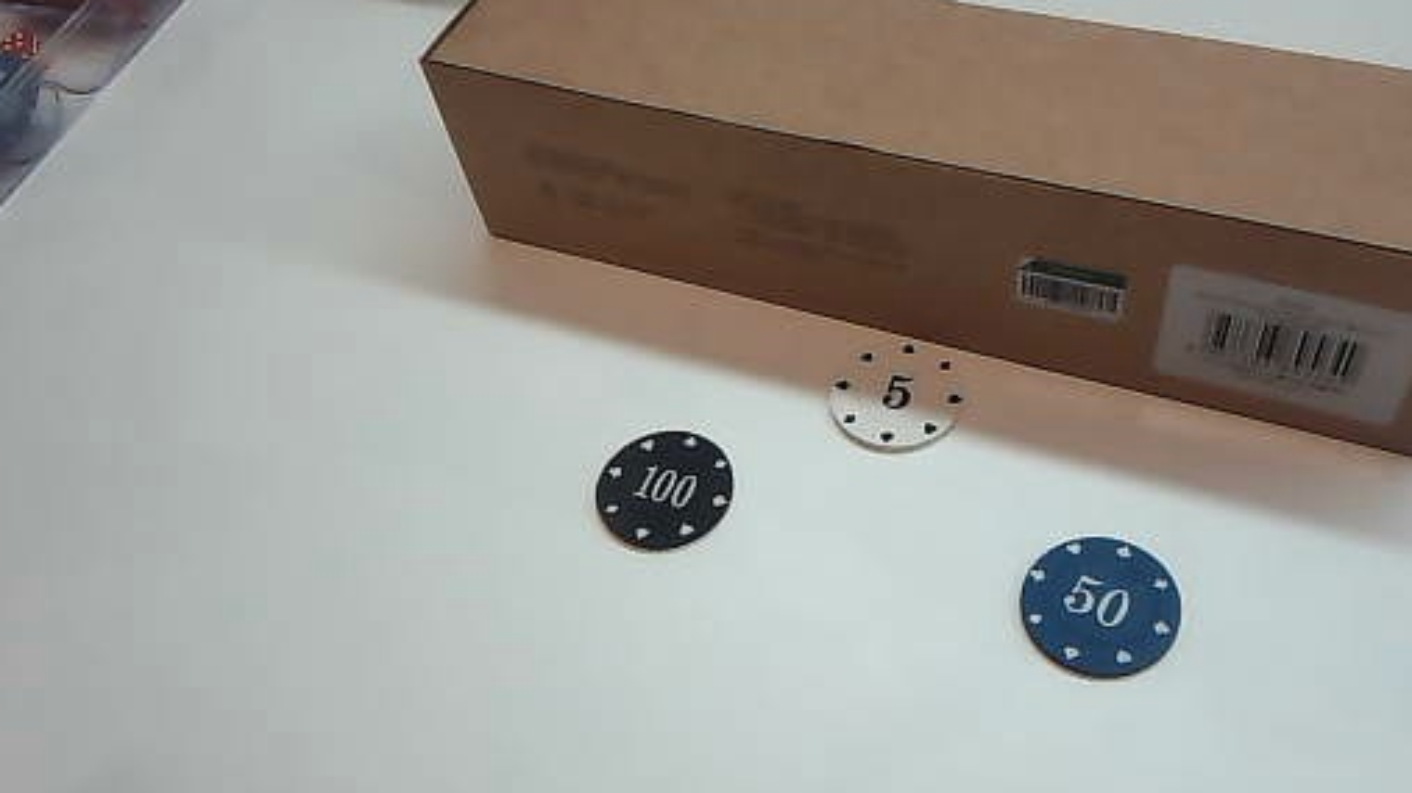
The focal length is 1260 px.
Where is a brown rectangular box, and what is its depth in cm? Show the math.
Location: (981, 129)
Edges: (949, 345), (1002, 12)
Apparent size = √((1002 - 949)² + (345 - 12)²) = 337 px
Physical size ≈ 9.0 cm
Depth = focal length × physical size / apparent size = 1260 × 9.0 / 337 = 33.6 cm
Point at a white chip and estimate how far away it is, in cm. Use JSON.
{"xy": [898, 399], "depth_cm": 35.8}
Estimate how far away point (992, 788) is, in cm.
29.1
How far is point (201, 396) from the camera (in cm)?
39.1
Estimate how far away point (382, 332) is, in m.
0.397
